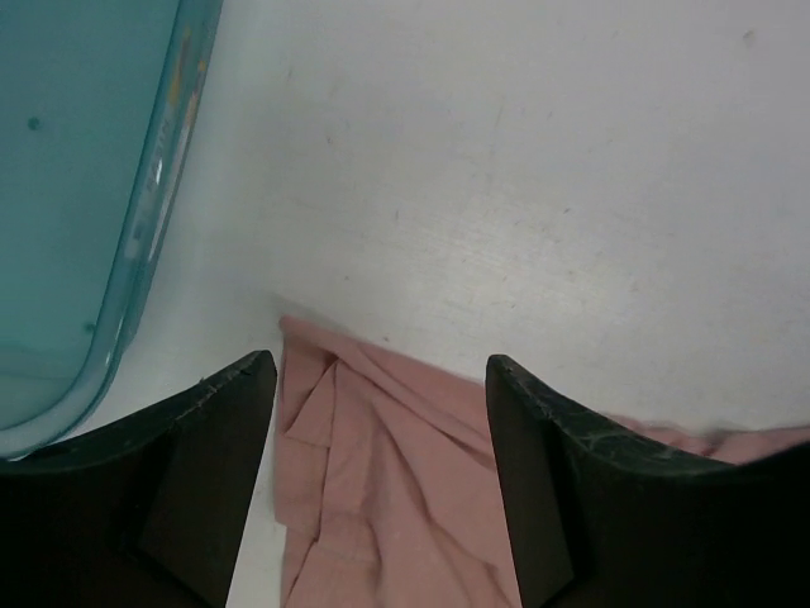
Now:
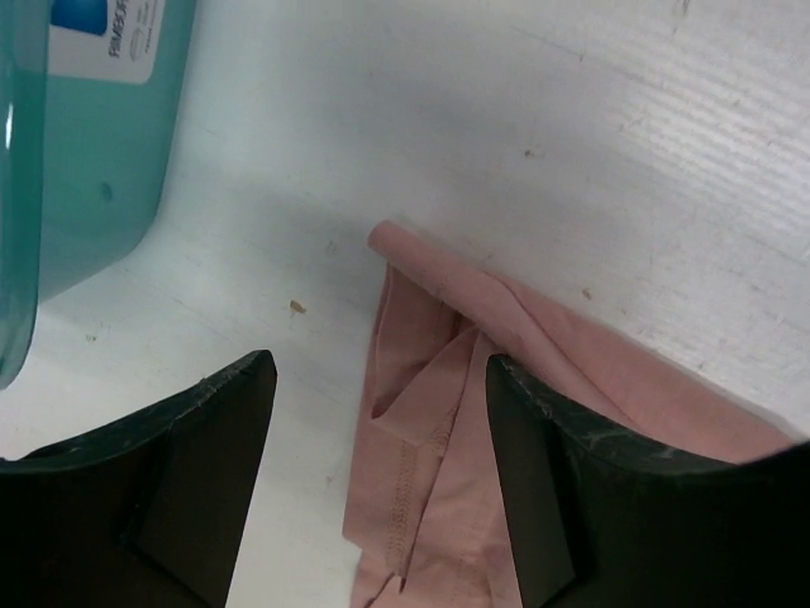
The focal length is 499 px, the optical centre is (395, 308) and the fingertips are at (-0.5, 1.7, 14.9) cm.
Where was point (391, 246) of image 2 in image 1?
[291, 324]
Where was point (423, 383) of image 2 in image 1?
[311, 403]
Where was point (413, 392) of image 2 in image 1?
[307, 406]
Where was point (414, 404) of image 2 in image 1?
[309, 414]
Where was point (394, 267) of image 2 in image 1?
[291, 337]
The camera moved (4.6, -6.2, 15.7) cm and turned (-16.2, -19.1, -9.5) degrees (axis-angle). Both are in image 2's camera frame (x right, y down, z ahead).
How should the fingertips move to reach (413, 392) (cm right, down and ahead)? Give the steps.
Match in image 1: (307, 406)
Lens distortion: small
Without the rotation = (307, 406) rotated by (16.2, 19.1, 9.5) degrees = (472, 261)
Disparity in y = 261 − 392 = -131 px
Pixels from centre = 261 − 308 = -47 px
Depth = (focal length × move down − pixels from centre × move ahead) ÷ disparity = (499 × (-6.2) − (-47) × 15.7) ÷ (-131) = (-3093.8 − (-737.9)) ÷ (-131) = -2355.9 ÷ (-131) = 18.0 cm
Right of the camera = (x − centre x) × depth ÷ focal length = (413 − 395) × 18.0 ÷ 499 = 0.6 cm
Down from the camera = (y − centre y) × depth ÷ focal length = (392 − 308) × 18.0 ÷ 499 = 3.0 cm
From the fingertips = (right, down, depth) − fingertips = (0.6, 3.0, 18.0) − (-0.5, 1.7, 14.9) = (1.1, 1.3, 3.1) cm
Between the fingers? no
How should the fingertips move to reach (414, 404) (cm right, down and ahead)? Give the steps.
Match in image 1: (309, 414)
Lens distortion: small
Without the rotation = (309, 414) rotated by (16.2, 19.1, 9.5) degrees = (473, 269)
Disparity in y = 269 − 404 = -135 px
Pixels from centre = 269 − 308 = -39 px
Depth = (focal length × move down − pixels from centre × move ahead) ÷ disparity = (499 × (-6.2) − (-39) × 15.7) ÷ (-135) = (-3093.8 − (-612.3)) ÷ (-135) = -2481.5 ÷ (-135) = 18.4 cm
Right of the camera = (x − centre x) × depth ÷ focal length = (414 − 395) × 18.4 ÷ 499 = 0.7 cm
Down from the camera = (y − centre y) × depth ÷ focal length = (404 − 308) × 18.4 ÷ 499 = 3.5 cm
From the fingertips = (right, down, depth) − fingertips = (0.7, 3.5, 18.4) − (-0.5, 1.7, 14.9) = (1.2, 1.8, 3.5) cm
Between the fingers? no
